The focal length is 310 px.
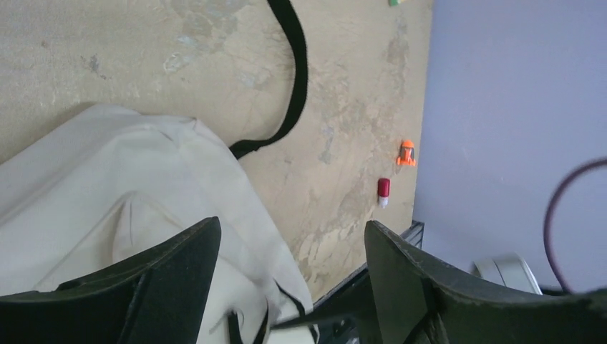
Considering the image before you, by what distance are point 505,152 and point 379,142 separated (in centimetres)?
29.8

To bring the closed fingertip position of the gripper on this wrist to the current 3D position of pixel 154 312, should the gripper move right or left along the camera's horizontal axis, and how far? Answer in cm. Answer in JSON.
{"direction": "left", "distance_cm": 3.4}

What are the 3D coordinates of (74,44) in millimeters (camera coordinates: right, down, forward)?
(-165, -91, 217)

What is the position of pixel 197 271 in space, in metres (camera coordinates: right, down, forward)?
(-0.041, 0.037, 0.115)

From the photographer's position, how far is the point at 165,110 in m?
0.27

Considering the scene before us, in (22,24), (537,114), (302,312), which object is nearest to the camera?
(22,24)

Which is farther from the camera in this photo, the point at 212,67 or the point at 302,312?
the point at 302,312

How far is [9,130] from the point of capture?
0.20m

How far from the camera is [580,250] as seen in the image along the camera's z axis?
601mm

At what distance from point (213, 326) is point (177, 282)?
162 mm

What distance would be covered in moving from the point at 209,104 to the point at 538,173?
0.65 meters

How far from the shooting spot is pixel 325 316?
0.23 metres

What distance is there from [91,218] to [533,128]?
2.379ft

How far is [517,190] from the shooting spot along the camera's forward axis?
651 mm

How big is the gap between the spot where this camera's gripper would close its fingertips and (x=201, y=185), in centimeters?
12.2

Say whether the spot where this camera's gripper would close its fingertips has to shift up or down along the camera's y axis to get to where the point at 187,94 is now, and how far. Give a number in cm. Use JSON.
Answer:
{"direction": "up", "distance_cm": 9.7}

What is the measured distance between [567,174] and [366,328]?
57.3 centimetres

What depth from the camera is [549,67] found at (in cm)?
56.7

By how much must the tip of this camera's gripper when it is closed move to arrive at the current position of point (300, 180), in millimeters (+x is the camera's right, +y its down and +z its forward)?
(-3, -15, 279)

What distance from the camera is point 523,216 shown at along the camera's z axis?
2.147 feet

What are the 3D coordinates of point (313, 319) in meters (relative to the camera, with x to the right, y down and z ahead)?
(0.004, 0.109, 0.230)

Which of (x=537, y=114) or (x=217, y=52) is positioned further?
(x=537, y=114)

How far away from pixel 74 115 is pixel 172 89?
0.08m

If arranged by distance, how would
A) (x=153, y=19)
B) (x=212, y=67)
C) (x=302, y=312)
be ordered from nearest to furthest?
(x=153, y=19), (x=212, y=67), (x=302, y=312)

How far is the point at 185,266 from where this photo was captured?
105 millimetres

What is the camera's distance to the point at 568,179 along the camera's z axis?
0.59m

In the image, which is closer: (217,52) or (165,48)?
(165,48)
